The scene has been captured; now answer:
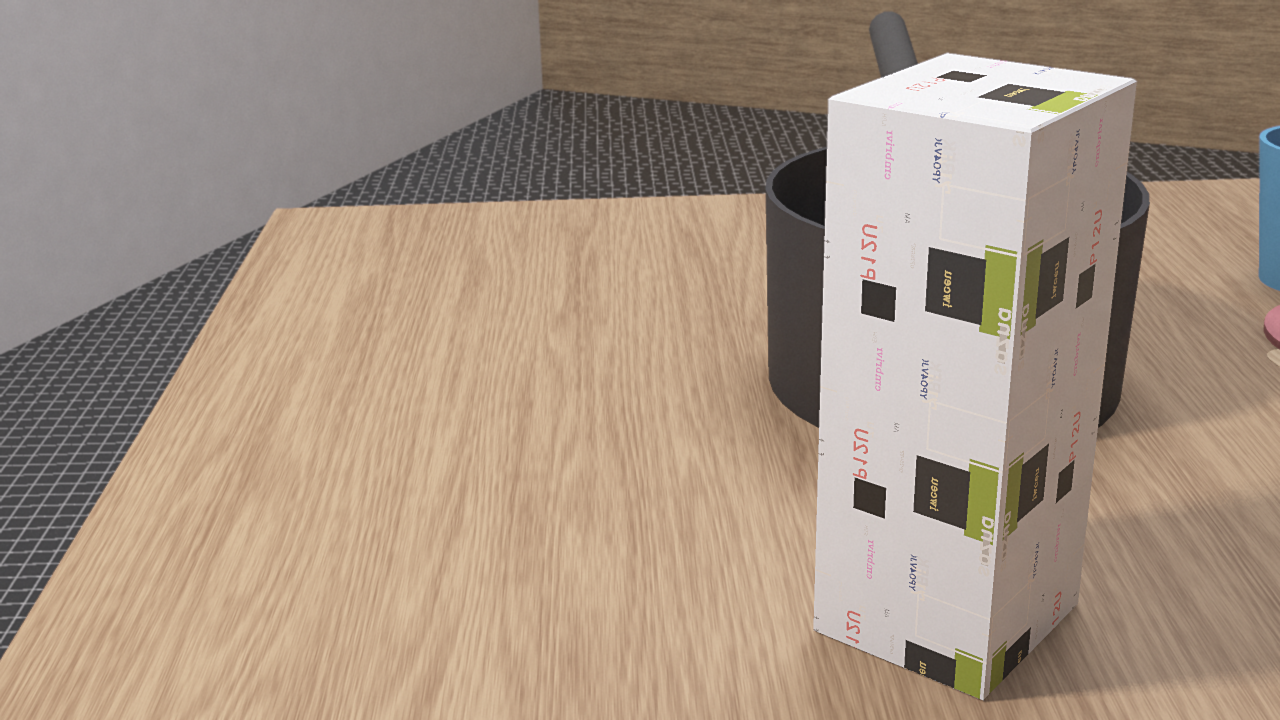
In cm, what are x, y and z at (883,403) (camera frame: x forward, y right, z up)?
(47.6, 7.7, -1.4)

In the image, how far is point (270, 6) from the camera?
3.491m

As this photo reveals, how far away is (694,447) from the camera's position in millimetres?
660

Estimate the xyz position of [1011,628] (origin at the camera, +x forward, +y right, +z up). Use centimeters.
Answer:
(49.4, 12.2, -8.8)

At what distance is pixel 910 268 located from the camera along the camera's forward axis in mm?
453

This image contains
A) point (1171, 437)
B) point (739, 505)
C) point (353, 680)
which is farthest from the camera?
point (1171, 437)

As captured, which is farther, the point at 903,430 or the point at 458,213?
the point at 458,213

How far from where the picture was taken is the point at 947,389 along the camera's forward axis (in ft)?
1.505

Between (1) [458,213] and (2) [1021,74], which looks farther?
(1) [458,213]

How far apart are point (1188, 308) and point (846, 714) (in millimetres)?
404

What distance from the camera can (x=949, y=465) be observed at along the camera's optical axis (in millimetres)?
468

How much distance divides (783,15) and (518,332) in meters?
3.725

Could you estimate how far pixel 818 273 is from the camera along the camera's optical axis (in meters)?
0.644

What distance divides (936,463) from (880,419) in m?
0.023

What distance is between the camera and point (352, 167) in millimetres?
3886

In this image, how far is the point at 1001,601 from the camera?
48.1 cm

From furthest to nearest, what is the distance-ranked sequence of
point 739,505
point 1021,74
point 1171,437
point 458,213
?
point 458,213
point 1171,437
point 739,505
point 1021,74

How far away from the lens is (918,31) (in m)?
4.200

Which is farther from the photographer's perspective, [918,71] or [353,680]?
[353,680]

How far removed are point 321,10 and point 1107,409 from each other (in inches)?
128.91

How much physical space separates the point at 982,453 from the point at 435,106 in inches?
152.73

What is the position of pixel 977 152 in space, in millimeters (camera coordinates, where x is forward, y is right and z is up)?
(426, 95, 59)

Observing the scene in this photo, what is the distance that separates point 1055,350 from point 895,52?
1.373 ft
